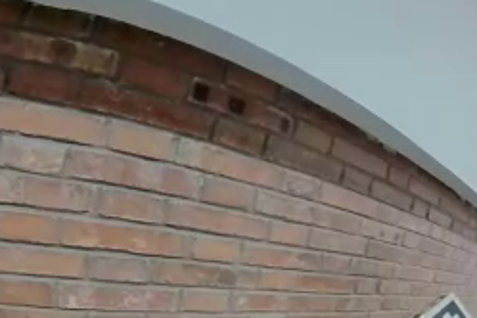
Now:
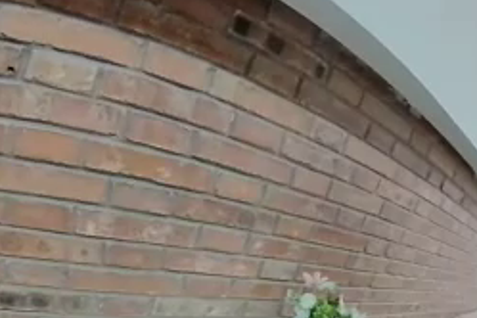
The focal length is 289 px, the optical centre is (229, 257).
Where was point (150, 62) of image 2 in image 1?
[114, 139]
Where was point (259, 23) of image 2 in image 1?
[218, 87]
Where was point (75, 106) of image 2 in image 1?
[47, 187]
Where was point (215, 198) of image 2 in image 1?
[193, 261]
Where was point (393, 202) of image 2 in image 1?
[378, 239]
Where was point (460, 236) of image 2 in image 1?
[455, 260]
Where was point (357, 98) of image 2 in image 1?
[326, 145]
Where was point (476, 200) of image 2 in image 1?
[465, 222]
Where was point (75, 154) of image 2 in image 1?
[51, 232]
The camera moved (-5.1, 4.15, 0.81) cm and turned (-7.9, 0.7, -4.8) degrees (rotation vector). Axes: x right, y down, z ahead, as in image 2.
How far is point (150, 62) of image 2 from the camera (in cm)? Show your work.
Match in image 1: (114, 139)
Lens distortion: too large to triangulate
Depth ≈ 41.7 cm
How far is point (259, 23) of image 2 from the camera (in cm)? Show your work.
Match in image 1: (218, 87)
Lens distortion: too large to triangulate
Depth ≈ 45.0 cm
